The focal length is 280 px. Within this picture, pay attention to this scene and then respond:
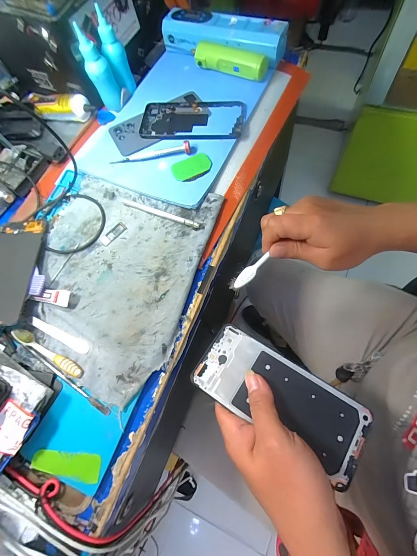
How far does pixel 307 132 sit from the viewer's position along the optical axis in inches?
55.19

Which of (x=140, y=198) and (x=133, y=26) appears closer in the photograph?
(x=140, y=198)

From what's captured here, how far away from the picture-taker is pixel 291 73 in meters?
0.467

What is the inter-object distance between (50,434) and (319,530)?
0.269m

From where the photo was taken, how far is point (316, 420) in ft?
0.804

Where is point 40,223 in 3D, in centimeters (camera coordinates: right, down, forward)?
(-23.5, -7.5, 38.5)

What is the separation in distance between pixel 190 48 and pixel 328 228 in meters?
0.437

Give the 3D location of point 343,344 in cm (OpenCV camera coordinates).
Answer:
(24.2, 11.8, 49.3)

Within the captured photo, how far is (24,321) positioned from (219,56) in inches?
19.26

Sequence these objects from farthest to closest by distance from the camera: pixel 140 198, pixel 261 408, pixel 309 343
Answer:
pixel 309 343, pixel 140 198, pixel 261 408

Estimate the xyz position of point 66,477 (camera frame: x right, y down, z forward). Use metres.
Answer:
(-0.145, 0.203, 0.280)

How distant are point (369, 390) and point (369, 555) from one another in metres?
0.213

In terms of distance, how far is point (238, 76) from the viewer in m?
0.457

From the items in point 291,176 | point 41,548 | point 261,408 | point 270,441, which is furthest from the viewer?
point 291,176

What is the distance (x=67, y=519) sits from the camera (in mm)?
271

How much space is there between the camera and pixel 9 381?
29.0cm

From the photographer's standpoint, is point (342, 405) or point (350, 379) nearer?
point (342, 405)

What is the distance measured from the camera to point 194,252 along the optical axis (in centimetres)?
35.2

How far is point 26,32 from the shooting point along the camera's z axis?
0.392 m

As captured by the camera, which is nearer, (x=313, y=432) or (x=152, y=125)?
(x=313, y=432)

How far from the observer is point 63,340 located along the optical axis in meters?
0.331

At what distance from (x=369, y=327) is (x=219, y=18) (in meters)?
0.575

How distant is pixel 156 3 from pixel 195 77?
136mm
